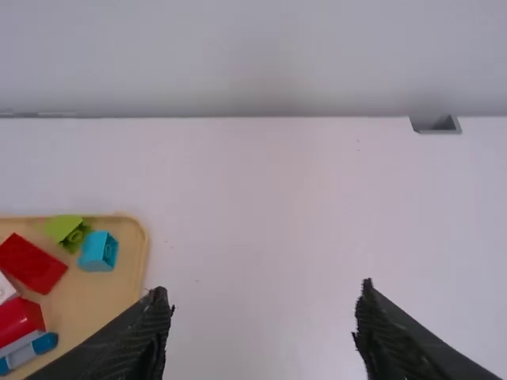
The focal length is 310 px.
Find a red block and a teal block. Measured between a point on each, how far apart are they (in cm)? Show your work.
Red block: at (24, 260), depth ≈ 29.3 cm
Teal block: at (99, 248), depth ≈ 29.5 cm
Difference in the image plane ≈ 7.3 cm
Depth difference = 29.5 − 29.3 = 0.2 cm
Distance = √(difference in the image plane² + depth difference²) = √(7.3² + 0.2²) = 7.3 cm
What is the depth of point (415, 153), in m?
0.40
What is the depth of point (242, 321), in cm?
29.3
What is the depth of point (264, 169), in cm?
38.2
